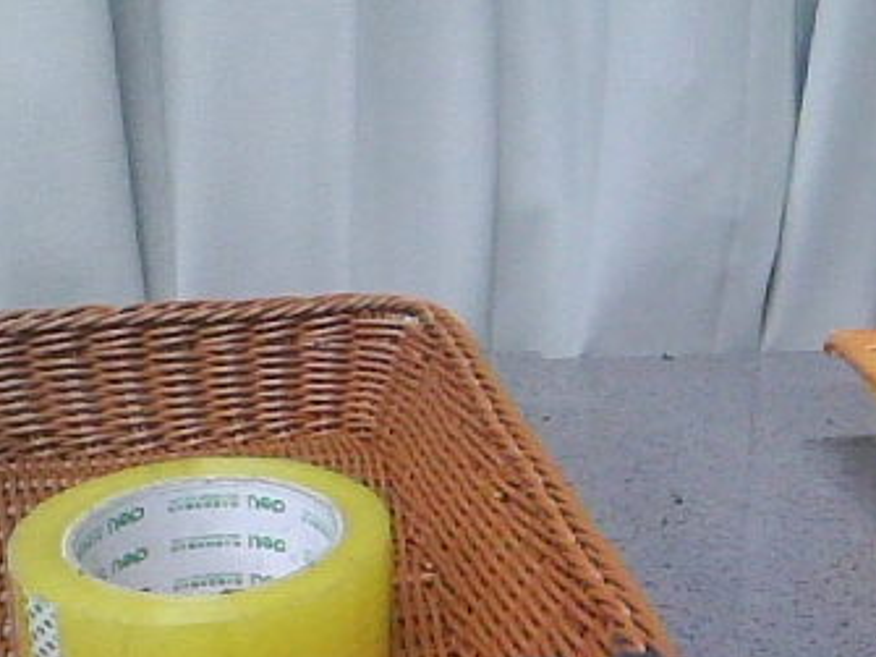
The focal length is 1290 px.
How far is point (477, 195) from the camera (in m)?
0.69
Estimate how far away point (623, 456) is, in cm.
61.6
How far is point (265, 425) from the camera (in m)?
0.58
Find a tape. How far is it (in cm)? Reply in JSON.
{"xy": [202, 600], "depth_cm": 35.1}
